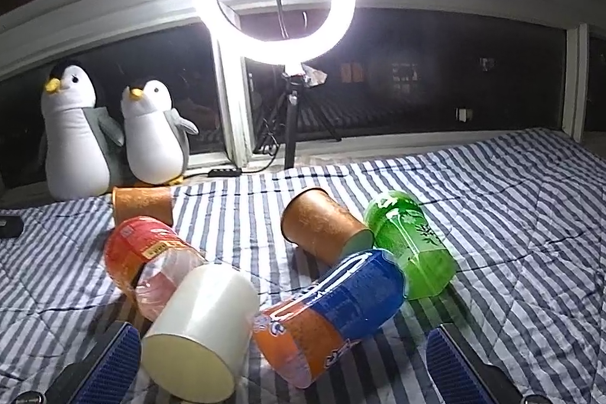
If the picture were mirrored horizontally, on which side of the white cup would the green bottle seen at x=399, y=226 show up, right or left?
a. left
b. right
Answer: a
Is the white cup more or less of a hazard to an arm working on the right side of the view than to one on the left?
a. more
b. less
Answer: b
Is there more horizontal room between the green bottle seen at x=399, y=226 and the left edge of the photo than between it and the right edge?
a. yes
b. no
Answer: a
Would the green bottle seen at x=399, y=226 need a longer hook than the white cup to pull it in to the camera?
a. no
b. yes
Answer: b
